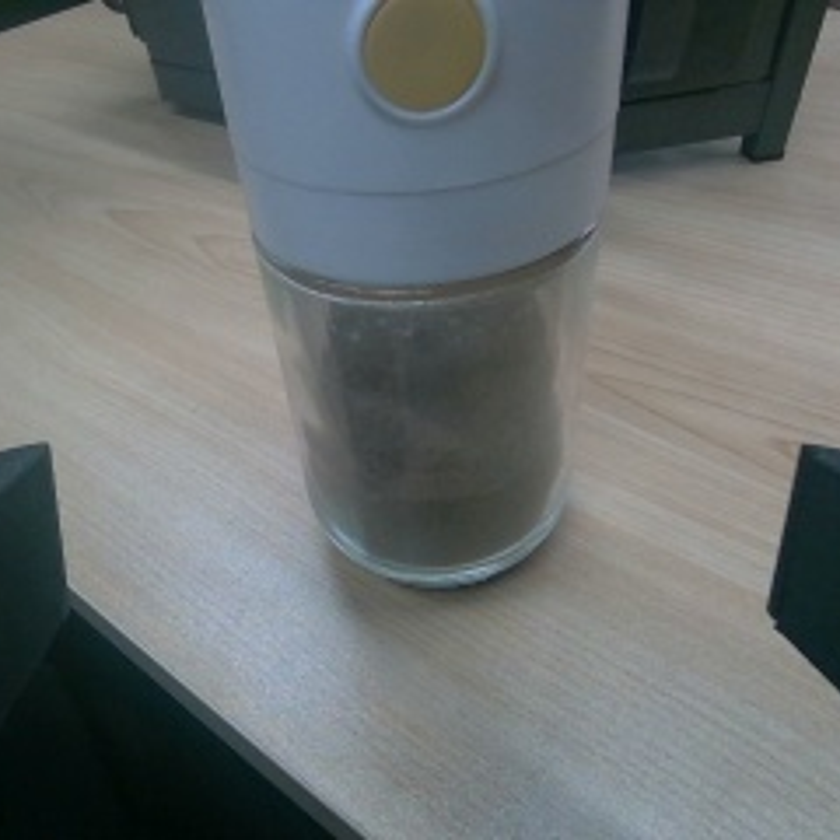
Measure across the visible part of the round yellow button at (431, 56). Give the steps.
Real span ≈ 1.4 cm
Edges: (362, 56), (484, 56)
Span in pixels = 484 - 362 = 122 px
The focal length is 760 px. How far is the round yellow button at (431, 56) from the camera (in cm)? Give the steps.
Depth = focal length × real span / span in pixels = 760 × 1.4 / 122 = 8.7 cm
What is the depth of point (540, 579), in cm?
16.1
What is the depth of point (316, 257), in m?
0.109
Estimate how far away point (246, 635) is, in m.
0.159
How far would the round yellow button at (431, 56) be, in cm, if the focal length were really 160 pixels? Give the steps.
Depth = focal length × real span / span in pixels = 160 × 1.4 / 122 = 1.8 cm
